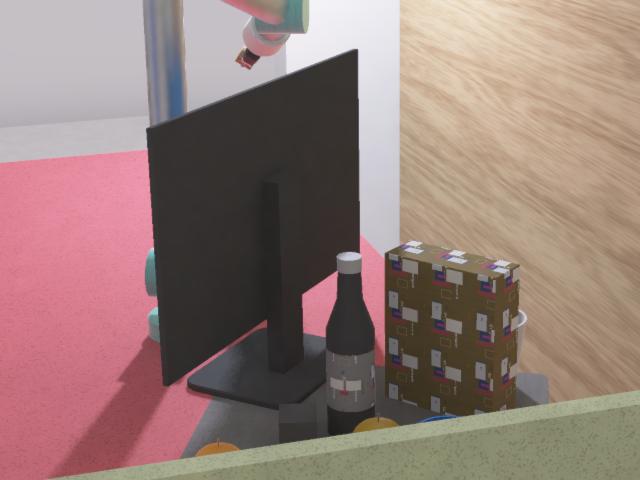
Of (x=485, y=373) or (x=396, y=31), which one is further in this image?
(x=396, y=31)

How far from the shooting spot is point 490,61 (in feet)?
8.174

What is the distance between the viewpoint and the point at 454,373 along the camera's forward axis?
1609 millimetres

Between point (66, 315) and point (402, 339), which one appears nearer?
point (402, 339)

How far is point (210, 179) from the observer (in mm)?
1555

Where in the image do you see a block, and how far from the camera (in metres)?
(297, 422), 1.528 metres

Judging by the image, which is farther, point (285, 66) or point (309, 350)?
point (285, 66)

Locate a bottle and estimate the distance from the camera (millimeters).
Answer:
[349,351], 1536 millimeters

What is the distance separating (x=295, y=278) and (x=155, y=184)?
0.335m

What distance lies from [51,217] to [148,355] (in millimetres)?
702

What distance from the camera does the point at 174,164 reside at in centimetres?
148.2

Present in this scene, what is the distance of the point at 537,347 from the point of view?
7.940 feet

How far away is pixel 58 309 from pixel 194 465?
4.045 feet

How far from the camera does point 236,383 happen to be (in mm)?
1715

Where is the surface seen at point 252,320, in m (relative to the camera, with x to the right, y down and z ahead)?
(-0.089, 0.106, 1.695)

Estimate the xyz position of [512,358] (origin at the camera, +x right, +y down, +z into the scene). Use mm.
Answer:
(241, 148, 1607)

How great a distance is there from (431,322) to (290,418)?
8.63 inches

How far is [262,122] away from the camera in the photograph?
1646 mm

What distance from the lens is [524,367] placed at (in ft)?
8.171
